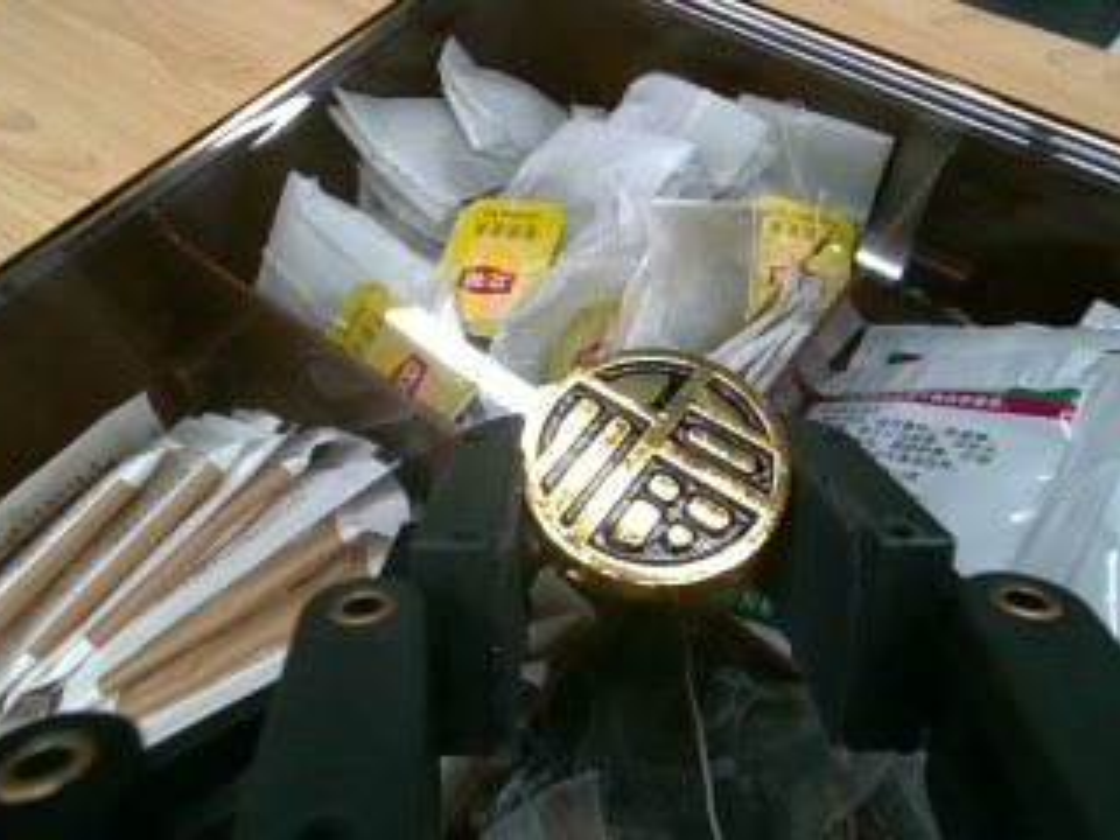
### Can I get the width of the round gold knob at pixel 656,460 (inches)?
1.2 in.

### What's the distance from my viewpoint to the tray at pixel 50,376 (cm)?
15.2 cm.

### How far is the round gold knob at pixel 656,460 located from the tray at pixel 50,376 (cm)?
13.1 cm.

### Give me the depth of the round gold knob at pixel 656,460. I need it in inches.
3.5 in.

